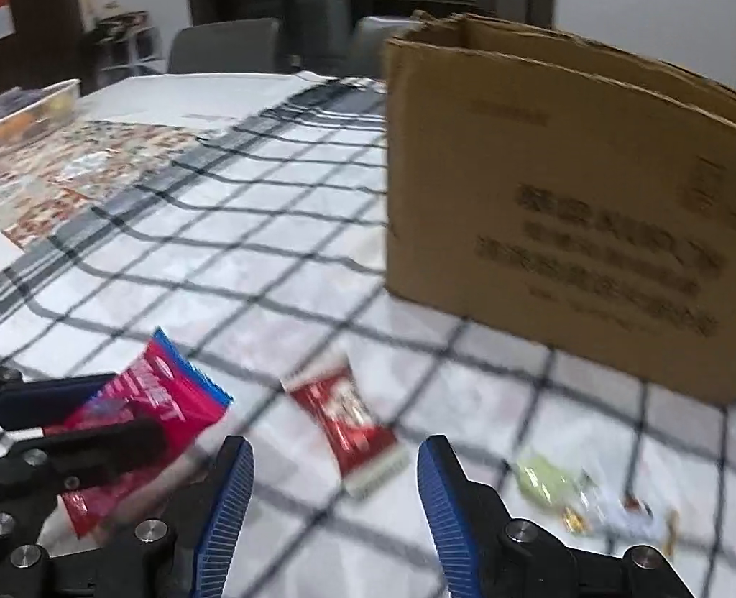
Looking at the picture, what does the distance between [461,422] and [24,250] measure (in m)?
0.423

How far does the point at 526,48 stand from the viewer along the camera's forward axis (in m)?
0.258

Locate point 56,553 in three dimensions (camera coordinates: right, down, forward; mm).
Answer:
(-142, 116, 141)

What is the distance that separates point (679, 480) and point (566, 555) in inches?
6.48

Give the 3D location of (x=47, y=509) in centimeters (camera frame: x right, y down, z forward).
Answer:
(-8.6, 5.6, 8.7)

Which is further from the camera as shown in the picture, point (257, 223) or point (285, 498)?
point (257, 223)

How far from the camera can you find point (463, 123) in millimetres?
179

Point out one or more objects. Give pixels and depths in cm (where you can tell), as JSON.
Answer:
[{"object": "open cardboard box", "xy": [581, 206], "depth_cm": 17.7}, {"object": "green candy", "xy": [545, 476], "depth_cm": 17.1}, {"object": "small red candy packet", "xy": [347, 415], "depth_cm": 18.7}, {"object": "white-gold bar", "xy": [627, 512], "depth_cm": 15.3}, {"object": "clear food container", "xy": [31, 109]}, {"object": "patterned mat", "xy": [70, 192], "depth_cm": 43.1}]

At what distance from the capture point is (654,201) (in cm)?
15.6

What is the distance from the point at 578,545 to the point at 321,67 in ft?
6.249

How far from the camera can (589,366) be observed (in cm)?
22.7

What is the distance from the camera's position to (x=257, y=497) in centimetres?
17.4

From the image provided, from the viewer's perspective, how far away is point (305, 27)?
1.604m

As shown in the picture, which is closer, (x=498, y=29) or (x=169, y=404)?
(x=169, y=404)

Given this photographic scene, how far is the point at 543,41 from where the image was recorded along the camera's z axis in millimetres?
249

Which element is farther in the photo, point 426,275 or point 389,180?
point 426,275

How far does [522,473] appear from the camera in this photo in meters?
0.178

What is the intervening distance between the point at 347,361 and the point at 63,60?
2.465 m
